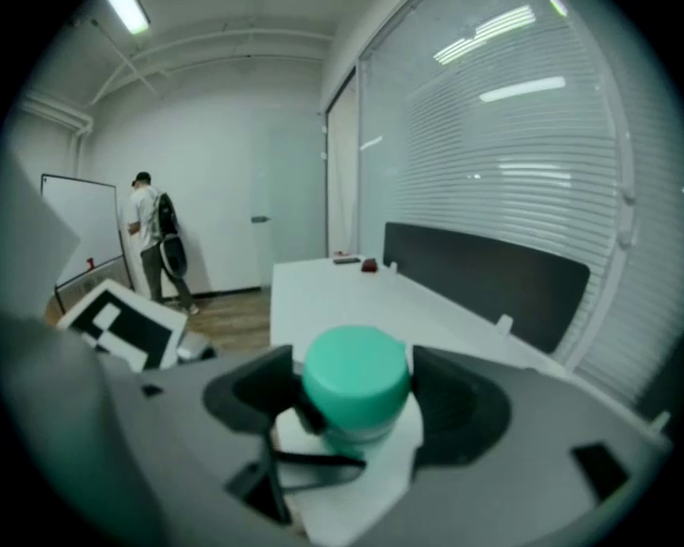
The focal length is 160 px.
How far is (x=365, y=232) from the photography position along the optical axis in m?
1.104

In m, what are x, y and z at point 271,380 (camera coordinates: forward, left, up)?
(0.067, 0.033, -0.051)

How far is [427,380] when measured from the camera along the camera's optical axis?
68 millimetres

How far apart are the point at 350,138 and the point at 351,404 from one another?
2305mm

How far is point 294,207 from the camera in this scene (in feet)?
6.173

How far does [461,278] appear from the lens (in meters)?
0.482

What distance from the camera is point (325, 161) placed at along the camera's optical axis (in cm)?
180.8

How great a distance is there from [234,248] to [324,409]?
2382 millimetres

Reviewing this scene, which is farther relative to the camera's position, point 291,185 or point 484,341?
point 291,185

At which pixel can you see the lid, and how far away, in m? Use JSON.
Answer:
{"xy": [356, 375], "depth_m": 0.072}

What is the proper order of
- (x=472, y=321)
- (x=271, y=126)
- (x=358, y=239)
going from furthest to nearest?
(x=271, y=126) → (x=358, y=239) → (x=472, y=321)

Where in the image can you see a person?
[153,240]

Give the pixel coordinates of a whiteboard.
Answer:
[76,229]

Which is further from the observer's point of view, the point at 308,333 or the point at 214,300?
the point at 214,300

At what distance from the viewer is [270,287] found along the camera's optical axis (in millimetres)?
2070

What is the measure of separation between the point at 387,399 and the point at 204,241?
8.376 feet

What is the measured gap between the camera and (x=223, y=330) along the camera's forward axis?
56.64 inches

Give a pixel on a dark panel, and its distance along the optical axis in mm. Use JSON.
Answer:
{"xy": [485, 277], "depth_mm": 401}

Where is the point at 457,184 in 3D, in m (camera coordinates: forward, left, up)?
(0.455, -0.405, 0.309)

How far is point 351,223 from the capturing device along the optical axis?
2407 mm

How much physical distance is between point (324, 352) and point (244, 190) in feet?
7.715
